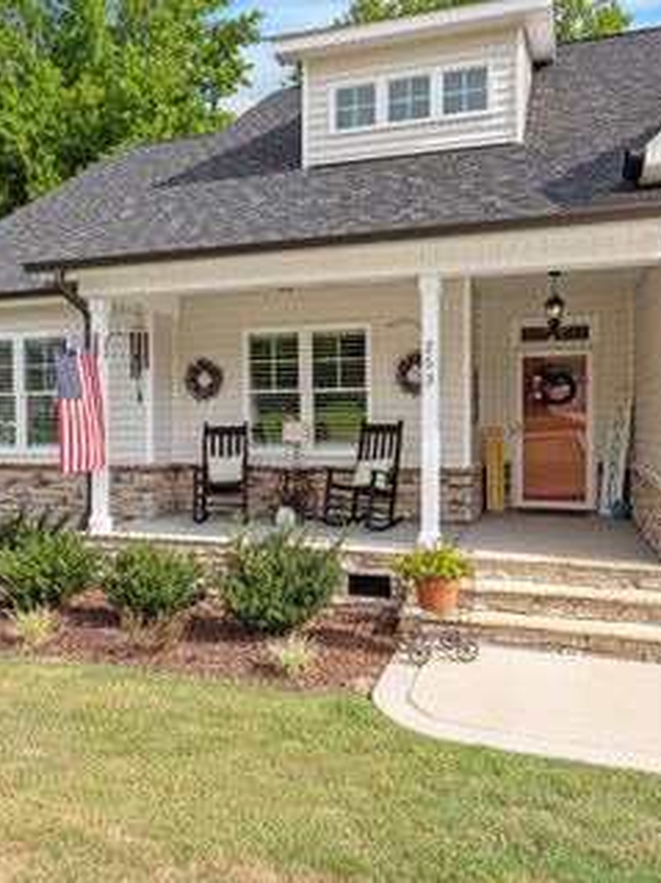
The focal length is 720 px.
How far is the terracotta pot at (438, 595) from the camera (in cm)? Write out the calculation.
Edge pixels: (414, 588), (460, 588)
True size: about 36.6 cm
Size in pixels = 460 - 414 = 46 px
Distance from the camera = focal length * true size / size in pixels = 720 * 36.6 / 46 = 572.9 cm
